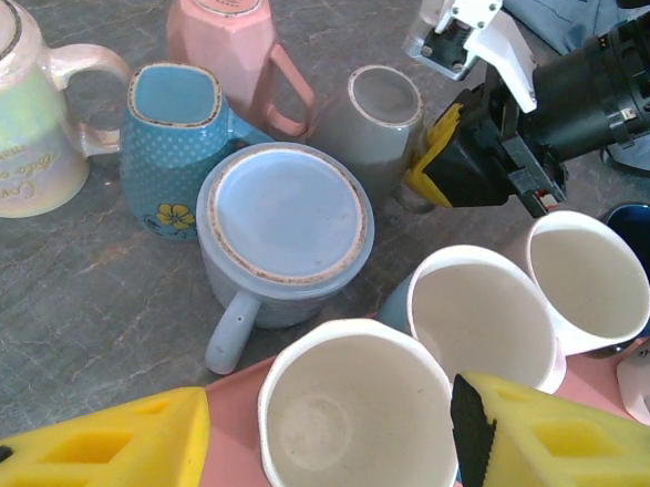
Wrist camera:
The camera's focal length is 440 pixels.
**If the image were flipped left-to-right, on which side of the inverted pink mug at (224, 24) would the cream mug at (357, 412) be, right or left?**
left

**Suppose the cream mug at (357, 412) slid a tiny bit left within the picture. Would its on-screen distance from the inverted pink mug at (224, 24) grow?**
no

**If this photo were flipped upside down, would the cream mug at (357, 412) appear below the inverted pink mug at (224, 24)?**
no

